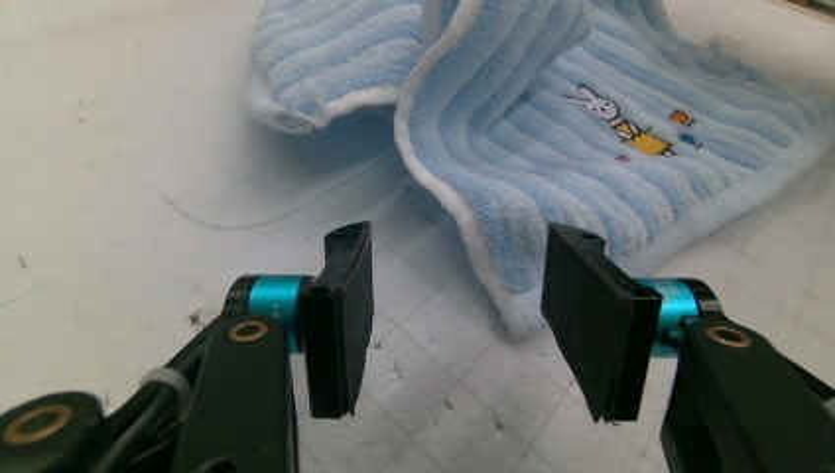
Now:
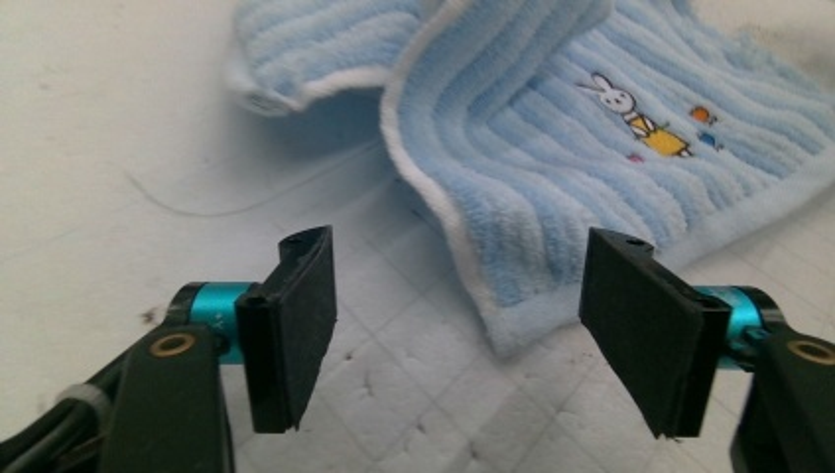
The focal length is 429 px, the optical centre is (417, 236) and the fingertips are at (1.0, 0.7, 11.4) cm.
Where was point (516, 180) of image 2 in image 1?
[518, 180]
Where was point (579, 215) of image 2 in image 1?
[577, 208]
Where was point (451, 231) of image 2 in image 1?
[465, 227]
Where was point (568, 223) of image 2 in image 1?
[567, 216]
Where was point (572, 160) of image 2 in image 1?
[566, 163]
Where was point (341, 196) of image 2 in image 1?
[359, 204]
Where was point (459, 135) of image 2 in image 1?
[462, 144]
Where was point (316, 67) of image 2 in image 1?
[334, 89]
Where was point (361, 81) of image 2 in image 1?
[374, 99]
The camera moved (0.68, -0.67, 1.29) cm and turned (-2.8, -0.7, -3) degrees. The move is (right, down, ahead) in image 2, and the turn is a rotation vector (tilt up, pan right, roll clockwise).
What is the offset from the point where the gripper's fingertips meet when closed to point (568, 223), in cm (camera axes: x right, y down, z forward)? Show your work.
In image 1: (567, 216)
Lens distortion: small
Corrected for the turn = (567, 216) rotated by (2.8, 0.7, 3) degrees = (575, 203)
Shift in y = 203 - 223 = -20 px
Pixels from centre = 203 - 236 = -33 px
Depth = (focal length * move down - pixels from centre * move ahead) / shift = (429 * (-0.67) - (-33) * 1.29) / (-20) = (-287.43 - (-42.57)) / (-20) = -244.86 / (-20) = 12.2 cm
Right of the camera = (x - centre x) * depth / focal length = (568 - 417) * 12.2 / 429 = 4.3 cm
Down from the camera = (y - centre y) * depth / focal length = (223 - 236) * 12.2 / 429 = -0.4 cm
Offset = (right, down, depth) - fingertips = (4.3, -0.4, 12.2) - (1.0, 0.7, 11.4) = (3.3, -1.1, 0.8) cm
Between the fingers? maybe
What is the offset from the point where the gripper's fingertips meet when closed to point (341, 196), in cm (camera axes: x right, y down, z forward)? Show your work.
In image 1: (359, 204)
Lens distortion: small
Corrected for the turn = (359, 204) rotated by (2.8, 0.7, 3) degrees = (366, 180)
Shift in x = 366 - 341 = 25 px
Pixels from centre = 366 - 417 = -51 px
Depth = (focal length * move right - pixels from centre * move ahead) / shift = (429 * 0.68 - (-51) * 1.29) / 25 = (291.72 - (-65.79)) / 25 = 357.51 / 25 = 14.3 cm
Right of the camera = (x - centre x) * depth / focal length = (341 - 417) * 14.3 / 429 = -2.5 cm
Down from the camera = (y - centre y) * depth / focal length = (196 - 236) * 14.3 / 429 = -1.3 cm
Offset = (right, down, depth) - fingertips = (-2.5, -1.3, 14.3) - (1.0, 0.7, 11.4) = (-3.5, -2.0, 2.9) cm
Between the fingers? no
